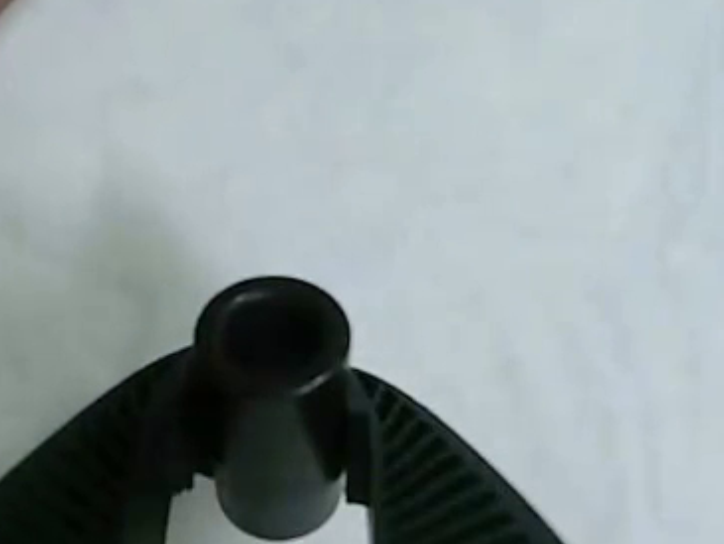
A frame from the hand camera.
Prompt: So how far away from us is the point at (524, 161) in this picture?
Response: Roughly 15.5 cm.

Prompt: distance from camera to the black sleeve at (272, 356)?
Response: 11.8 cm.

Prompt: How far do you reckon the black sleeve at (272, 356) is from the point at (112, 543)?
Response: Around 3.5 cm, point to point.

Prompt: Which is further off, the point at (312, 477) or the point at (20, 191)?
Response: The point at (20, 191) is farther.

Prompt: In terms of depth, which comes first from the camera: the point at (481, 485) or the point at (6, 421)?
Response: Closer: the point at (481, 485)

Prompt: Can you tell how far the point at (161, 406) is from the camera?
Response: Somewhere near 11.4 cm.

Prompt: the depth at the point at (112, 543)?
Response: About 9.1 cm.

Prompt: How far do you reckon the point at (524, 161) is from the point at (20, 191)?
Response: ~8.4 cm

